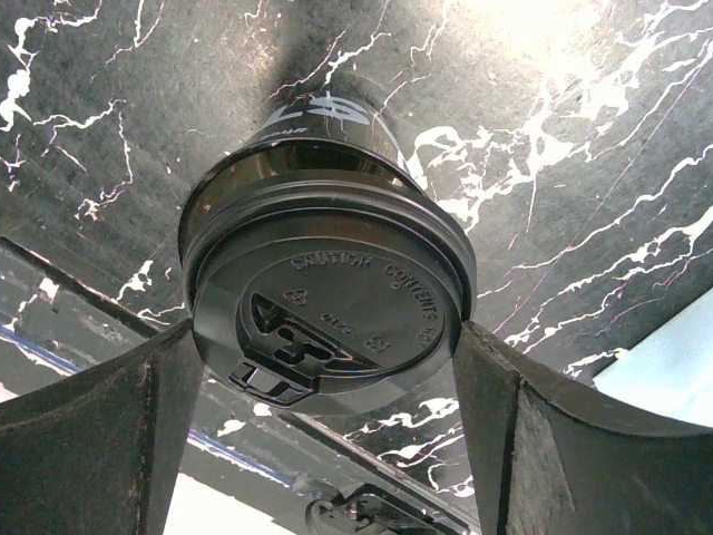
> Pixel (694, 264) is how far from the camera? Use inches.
Around 10.7 inches.
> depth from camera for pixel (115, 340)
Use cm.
Its depth is about 32.1 centimeters.
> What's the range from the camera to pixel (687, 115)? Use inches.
The depth is 8.7 inches.
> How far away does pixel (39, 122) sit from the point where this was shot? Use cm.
I'd say 22.9 centimeters.
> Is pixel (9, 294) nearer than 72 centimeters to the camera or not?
Yes.
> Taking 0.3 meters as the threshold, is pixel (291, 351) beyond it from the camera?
No.
